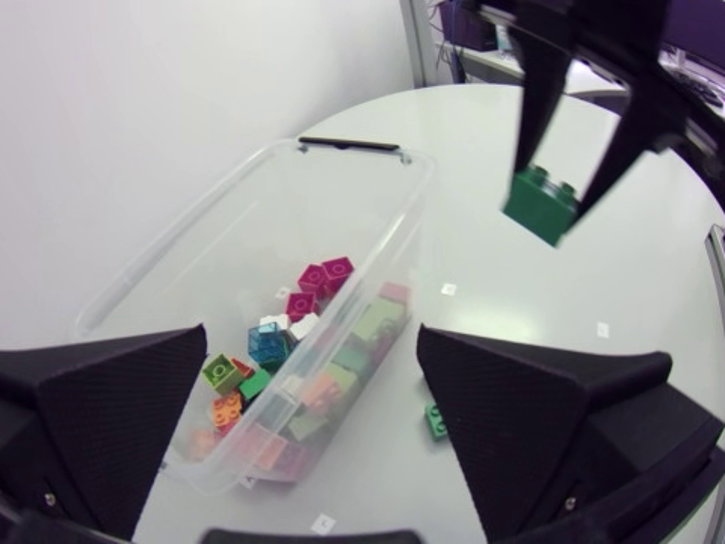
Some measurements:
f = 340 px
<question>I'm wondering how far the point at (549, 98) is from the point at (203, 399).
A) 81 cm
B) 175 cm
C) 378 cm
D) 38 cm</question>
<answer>D</answer>
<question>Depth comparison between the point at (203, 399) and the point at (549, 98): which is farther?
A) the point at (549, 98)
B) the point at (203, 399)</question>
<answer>B</answer>
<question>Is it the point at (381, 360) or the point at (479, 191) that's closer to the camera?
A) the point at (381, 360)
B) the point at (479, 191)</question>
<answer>A</answer>
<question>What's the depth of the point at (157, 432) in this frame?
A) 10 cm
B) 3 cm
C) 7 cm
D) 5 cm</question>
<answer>C</answer>
